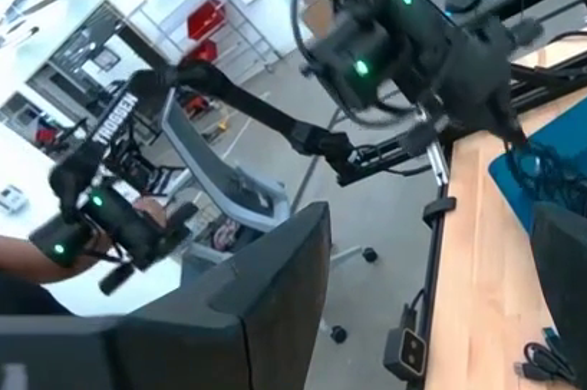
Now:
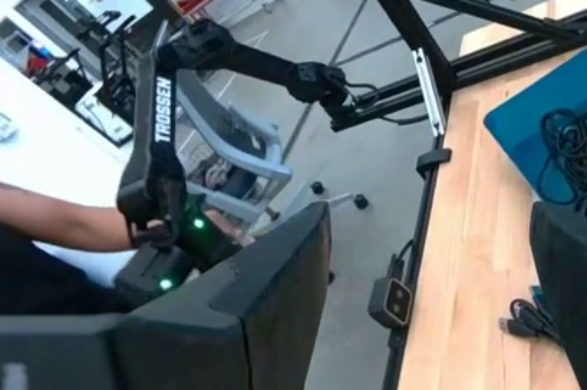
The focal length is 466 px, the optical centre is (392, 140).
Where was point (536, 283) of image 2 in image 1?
[547, 324]
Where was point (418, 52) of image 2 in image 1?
[417, 104]
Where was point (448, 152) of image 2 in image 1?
[453, 200]
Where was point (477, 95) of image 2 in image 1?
[477, 144]
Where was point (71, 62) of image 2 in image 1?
[78, 131]
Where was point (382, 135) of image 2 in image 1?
[388, 188]
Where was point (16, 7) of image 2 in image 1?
[27, 82]
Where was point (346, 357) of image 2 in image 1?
out of view
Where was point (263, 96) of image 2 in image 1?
[267, 155]
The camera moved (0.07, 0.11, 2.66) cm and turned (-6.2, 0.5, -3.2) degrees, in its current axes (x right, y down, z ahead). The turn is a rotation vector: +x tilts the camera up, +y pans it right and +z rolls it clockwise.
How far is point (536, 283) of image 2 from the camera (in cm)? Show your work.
Match in image 1: (547, 324)
Lens distortion: small
Without the rotation = (547, 324) rotated by (6.2, -0.5, 3.2) degrees = (528, 275)
Shift in x = 528 - 536 = -8 px, too small to triangulate
Depth by eye: about 50.5 cm
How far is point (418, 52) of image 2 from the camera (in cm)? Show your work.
Match in image 1: (417, 104)
Lens distortion: small
Without the rotation = (417, 104) rotated by (6.2, -0.5, 3.2) degrees = (417, 54)
Shift in y = 54 - 52 = 2 px, too small to triangulate
Depth by eye: about 80.1 cm
